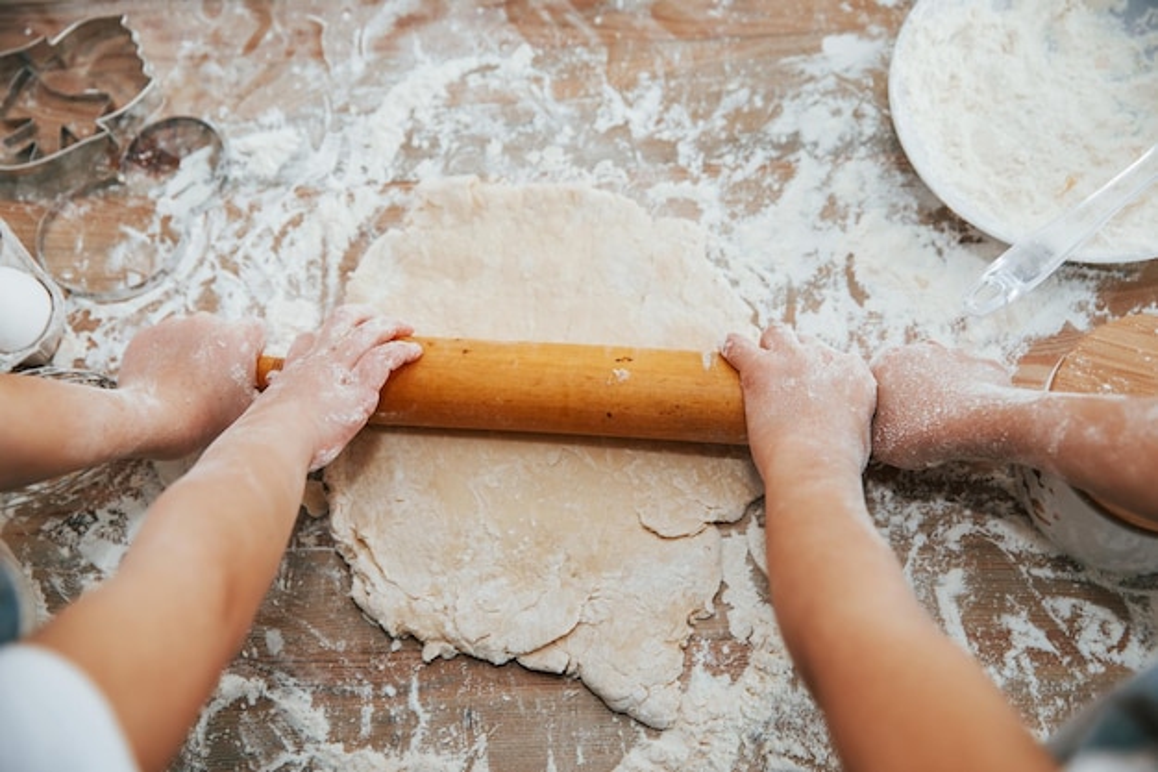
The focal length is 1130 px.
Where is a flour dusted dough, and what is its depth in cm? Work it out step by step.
Pixel: (544, 500)
Endpoints: (529, 186), (555, 671)
Size in pixels = √((555 - 529)² + (671 - 186)²) = 486 px
Actual size ≈ 26.7 cm
Depth = focal length · actual size / size in pixels = 1130 · 26.7 / 486 = 62.1 cm
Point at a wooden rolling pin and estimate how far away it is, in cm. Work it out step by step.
Pixel: (565, 389)
Endpoints: (258, 378), (742, 400)
Size in pixels = √((742 - 258)² + (400 - 378)²) = 484 px
Actual size ≈ 25.7 cm
Depth = focal length · actual size / size in pixels = 1130 · 25.7 / 484 = 60.0 cm
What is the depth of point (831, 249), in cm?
68.1
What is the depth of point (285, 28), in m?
0.769
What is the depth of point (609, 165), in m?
0.714
